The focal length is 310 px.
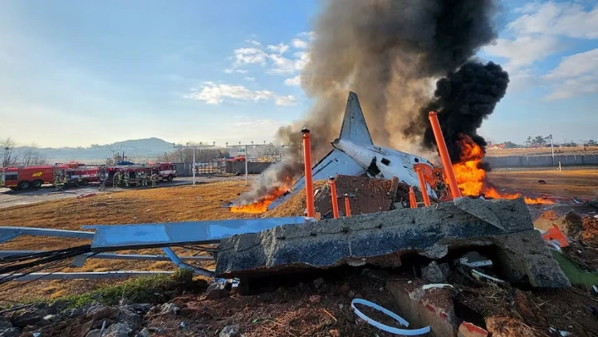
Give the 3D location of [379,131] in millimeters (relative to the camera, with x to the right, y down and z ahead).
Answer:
(5295, -2469, 20500)

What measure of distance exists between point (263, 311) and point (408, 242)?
1.46 meters

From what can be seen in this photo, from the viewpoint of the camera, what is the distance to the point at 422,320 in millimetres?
2459

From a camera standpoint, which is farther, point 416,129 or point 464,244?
point 416,129

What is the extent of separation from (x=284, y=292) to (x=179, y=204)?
16281 mm

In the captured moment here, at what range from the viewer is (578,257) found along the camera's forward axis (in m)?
3.62

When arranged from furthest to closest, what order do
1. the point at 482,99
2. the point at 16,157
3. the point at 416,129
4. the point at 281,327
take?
the point at 16,157 > the point at 416,129 > the point at 482,99 > the point at 281,327

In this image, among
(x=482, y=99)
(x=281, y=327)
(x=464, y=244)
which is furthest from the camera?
(x=482, y=99)

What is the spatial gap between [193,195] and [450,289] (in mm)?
21382

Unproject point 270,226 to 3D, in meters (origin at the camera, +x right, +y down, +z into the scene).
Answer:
(-0.36, 0.72, 3.86)

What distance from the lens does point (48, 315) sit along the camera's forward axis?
313 centimetres

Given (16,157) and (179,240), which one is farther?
(16,157)

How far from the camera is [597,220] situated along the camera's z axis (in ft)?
19.8

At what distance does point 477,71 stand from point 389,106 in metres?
5.17

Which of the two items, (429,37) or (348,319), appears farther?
(429,37)

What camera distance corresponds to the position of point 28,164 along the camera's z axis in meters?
59.6

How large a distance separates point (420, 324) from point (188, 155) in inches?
2989

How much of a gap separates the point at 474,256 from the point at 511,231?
0.75m

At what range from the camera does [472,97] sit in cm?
1694

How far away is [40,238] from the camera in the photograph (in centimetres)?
1053

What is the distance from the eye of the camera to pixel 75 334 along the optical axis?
2555 mm

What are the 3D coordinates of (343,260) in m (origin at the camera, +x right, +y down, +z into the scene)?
(0.42, 0.86, 2.91)

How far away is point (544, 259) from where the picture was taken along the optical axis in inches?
108
